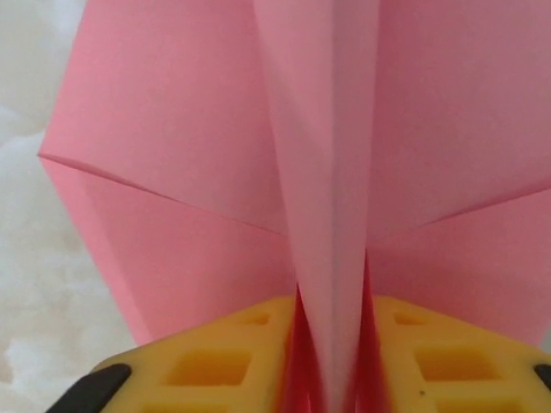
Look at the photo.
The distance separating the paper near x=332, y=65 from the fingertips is 0.05 m.
